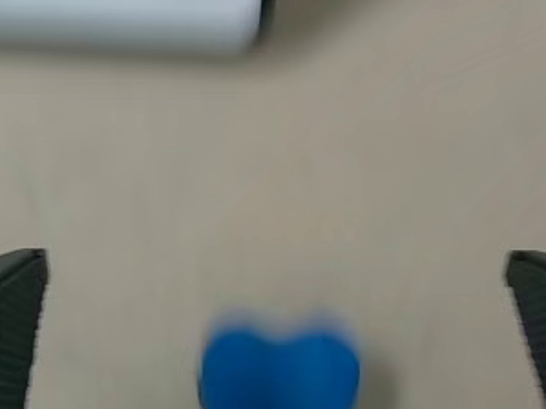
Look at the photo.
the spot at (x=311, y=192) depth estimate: 8.1 inches.
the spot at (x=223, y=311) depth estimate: 7.2 inches.
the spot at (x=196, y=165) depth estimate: 8.1 inches.
